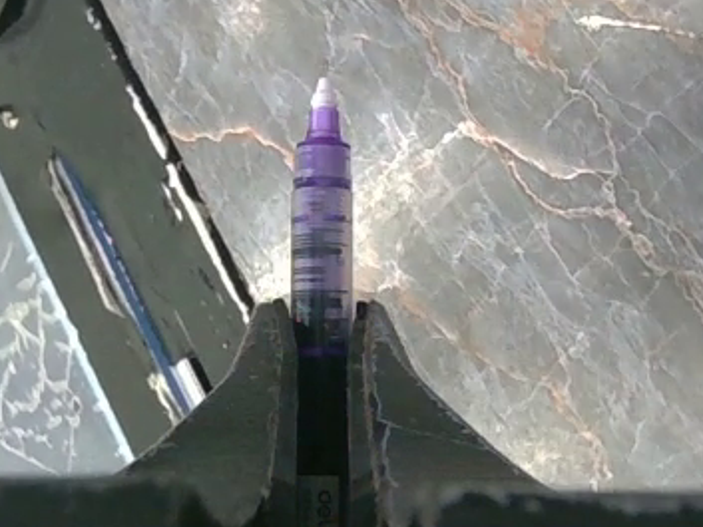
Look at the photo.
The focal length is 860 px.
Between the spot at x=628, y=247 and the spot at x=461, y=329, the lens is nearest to the spot at x=628, y=247.
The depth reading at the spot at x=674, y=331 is 18.4 cm.
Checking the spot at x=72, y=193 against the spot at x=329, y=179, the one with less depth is the spot at x=329, y=179.
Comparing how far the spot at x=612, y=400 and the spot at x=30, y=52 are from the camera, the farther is the spot at x=30, y=52.
